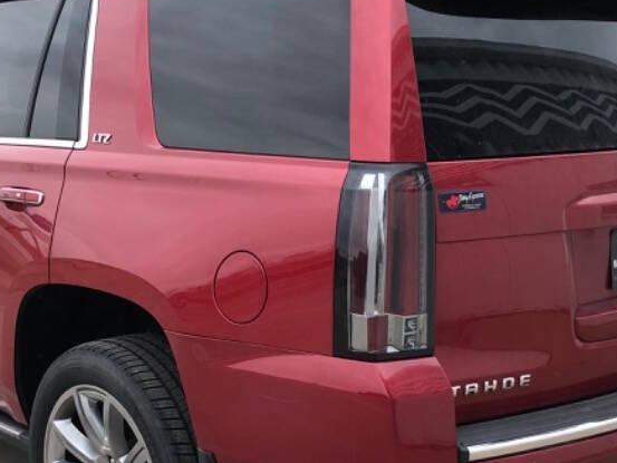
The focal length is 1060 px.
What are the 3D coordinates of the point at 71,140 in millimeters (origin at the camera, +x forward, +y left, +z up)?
(3237, 728, 281)

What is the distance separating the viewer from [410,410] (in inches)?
93.0

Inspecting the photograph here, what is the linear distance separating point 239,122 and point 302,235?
439 mm

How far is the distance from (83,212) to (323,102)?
87cm

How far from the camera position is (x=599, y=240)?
9.21ft

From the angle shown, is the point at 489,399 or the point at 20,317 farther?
the point at 20,317

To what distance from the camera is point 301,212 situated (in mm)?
2518

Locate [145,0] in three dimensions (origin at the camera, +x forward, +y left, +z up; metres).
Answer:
(3.16, 0.49, 0.68)

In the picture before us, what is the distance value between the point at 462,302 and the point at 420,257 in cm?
18

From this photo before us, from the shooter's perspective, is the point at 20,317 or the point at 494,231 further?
the point at 20,317

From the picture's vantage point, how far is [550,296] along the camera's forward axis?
269 cm

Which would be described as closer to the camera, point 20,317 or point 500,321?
point 500,321

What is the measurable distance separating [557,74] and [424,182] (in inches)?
25.5

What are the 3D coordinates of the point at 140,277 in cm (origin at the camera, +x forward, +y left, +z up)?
(285, 46, -12)

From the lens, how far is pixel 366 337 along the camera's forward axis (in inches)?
94.9

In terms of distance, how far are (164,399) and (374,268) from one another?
0.80 metres

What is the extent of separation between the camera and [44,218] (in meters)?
3.22

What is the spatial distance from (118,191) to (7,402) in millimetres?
1014

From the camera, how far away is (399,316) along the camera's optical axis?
240 cm

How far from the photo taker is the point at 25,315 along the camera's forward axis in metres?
3.38

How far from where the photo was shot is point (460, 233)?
252 centimetres
